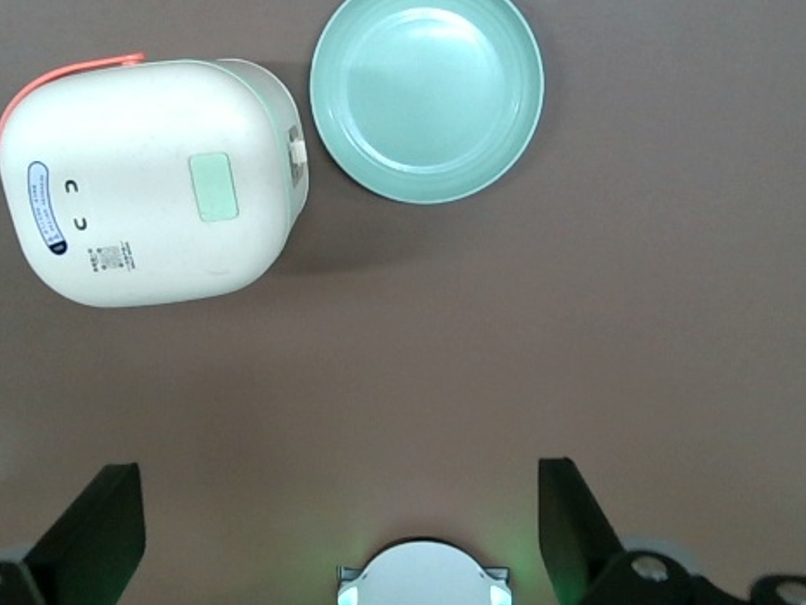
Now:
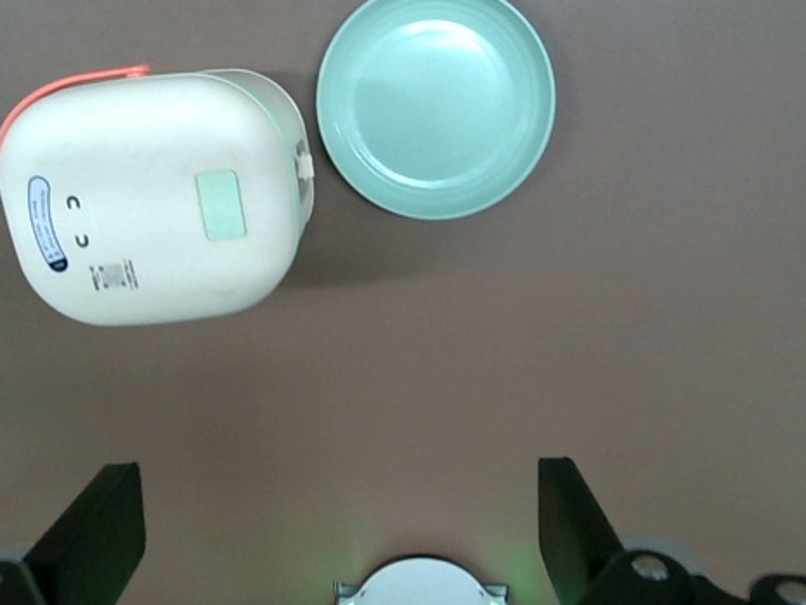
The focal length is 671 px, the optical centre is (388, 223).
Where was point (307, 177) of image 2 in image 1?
[301, 162]
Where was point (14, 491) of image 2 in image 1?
[22, 478]
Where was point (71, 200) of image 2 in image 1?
[70, 184]
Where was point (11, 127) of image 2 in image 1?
[11, 114]
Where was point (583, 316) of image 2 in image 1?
[576, 298]
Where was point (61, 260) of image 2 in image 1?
[61, 243]
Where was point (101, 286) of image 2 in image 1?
[99, 268]
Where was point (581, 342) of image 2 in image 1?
[575, 324]
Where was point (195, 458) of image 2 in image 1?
[197, 444]
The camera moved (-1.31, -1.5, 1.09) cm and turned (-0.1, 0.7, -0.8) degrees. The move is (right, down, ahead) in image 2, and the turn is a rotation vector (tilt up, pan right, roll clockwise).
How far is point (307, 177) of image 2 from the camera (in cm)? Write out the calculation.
In image 1: (301, 162)
Lens distortion: small
Without the rotation = (301, 162) rotated by (0.1, -0.7, 0.8) degrees = (294, 159)
Parallax in y = 159 - 177 = -18 px
Pixels from centre = 159 - 223 = -64 px
Depth = (focal length * move down - pixels from centre * move ahead) / parallax = (671 * (-1.5) - (-64) * 1.09) / (-18) = (-1006.5 - (-69.76)) / (-18) = -936.74 / (-18) = 52.0 cm
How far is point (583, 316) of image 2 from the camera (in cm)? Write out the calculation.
In image 1: (576, 298)
Lens distortion: small
Without the rotation = (576, 298) rotated by (0.1, -0.7, 0.8) degrees = (566, 299)
Parallax in x = 566 - 583 = -17 px
Pixels from centre = 566 - 388 = 178 px
Depth = (focal length * move right - pixels from centre * move ahead) / parallax = (671 * (-1.31) - 178 * 1.09) / (-17) = (-879.01 - 194.02) / (-17) = -1073.03 / (-17) = 63.1 cm
